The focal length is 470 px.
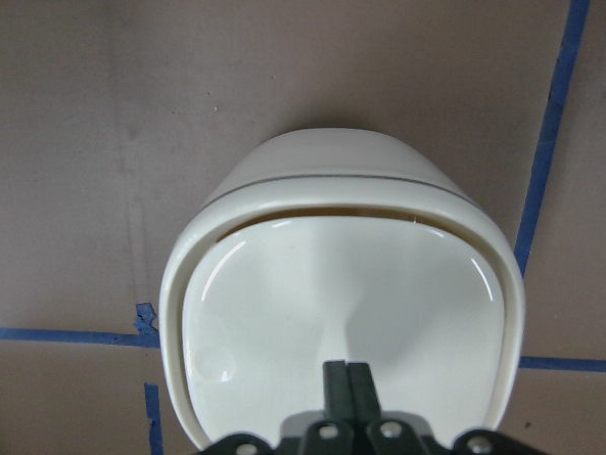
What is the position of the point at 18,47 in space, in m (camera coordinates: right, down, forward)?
(-0.158, -0.100, 0.264)

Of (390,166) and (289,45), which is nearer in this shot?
(390,166)

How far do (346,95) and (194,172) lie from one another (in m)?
0.101

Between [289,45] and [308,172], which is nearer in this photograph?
[308,172]

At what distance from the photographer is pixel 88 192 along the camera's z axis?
0.966ft

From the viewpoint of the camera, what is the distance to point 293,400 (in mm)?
175

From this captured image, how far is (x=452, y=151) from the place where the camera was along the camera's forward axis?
0.272 m

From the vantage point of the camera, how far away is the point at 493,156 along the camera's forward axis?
273mm

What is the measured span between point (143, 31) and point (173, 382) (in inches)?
7.36

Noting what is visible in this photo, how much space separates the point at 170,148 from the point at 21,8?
0.106 meters

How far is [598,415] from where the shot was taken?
0.341 meters

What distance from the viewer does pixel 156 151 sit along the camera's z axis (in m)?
0.282

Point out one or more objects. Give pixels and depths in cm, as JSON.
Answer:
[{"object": "lid", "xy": [330, 283], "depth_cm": 15.6}]

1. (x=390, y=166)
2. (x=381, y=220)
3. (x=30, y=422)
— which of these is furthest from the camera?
(x=30, y=422)

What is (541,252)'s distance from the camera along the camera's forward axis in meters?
0.294

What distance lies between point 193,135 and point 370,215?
0.535 feet

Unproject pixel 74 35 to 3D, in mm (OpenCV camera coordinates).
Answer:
(-126, -106, 259)

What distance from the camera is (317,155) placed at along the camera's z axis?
0.599 feet
